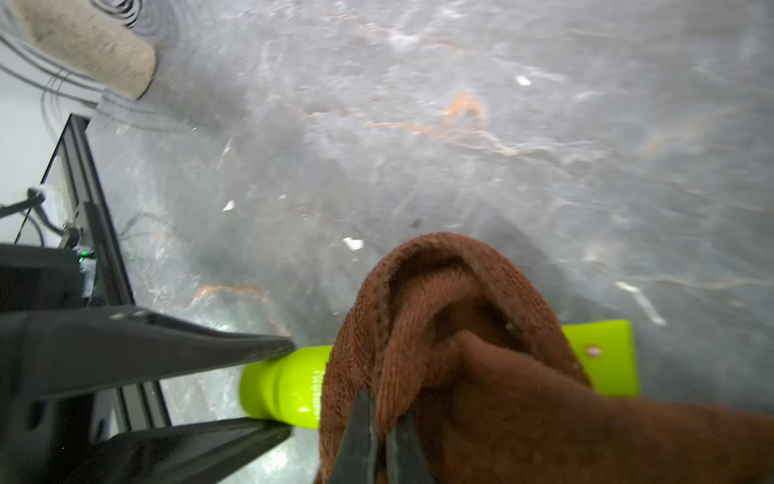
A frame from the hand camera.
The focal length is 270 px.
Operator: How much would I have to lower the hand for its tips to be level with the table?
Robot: Approx. 0.030 m
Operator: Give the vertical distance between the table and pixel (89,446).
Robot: Approx. 0.070 m
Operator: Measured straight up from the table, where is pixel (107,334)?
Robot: Approx. 0.084 m
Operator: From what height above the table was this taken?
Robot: Approx. 0.122 m
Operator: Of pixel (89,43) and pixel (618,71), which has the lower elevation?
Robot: Pixel (618,71)
